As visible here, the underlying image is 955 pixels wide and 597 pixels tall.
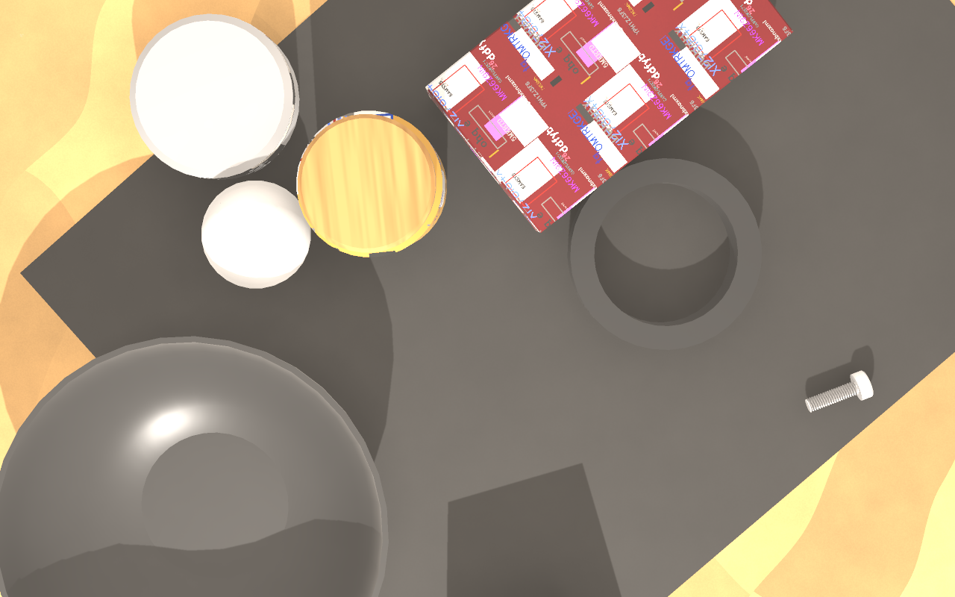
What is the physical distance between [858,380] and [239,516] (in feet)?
1.130

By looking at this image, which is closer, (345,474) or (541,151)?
(541,151)

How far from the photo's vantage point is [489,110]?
707 millimetres

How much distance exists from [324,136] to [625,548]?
0.967ft

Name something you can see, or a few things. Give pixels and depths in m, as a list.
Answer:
- ball [255,234]: 0.715 m
- bowl [190,482]: 0.777 m

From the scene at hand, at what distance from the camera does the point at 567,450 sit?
780 mm

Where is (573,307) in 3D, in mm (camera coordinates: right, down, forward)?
(52, 5, 775)

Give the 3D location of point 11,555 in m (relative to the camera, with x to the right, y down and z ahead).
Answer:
(-0.238, 0.131, 0.722)

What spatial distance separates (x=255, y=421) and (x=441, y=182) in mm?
191

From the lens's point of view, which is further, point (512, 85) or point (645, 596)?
point (645, 596)

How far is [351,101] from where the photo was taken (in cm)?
76.7

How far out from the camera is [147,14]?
76.5 cm

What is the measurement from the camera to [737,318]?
775 mm

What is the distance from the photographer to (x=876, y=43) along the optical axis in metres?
0.766

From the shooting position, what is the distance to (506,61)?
0.705 m

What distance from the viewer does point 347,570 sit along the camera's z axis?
2.472 ft

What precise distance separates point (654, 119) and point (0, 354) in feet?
1.235
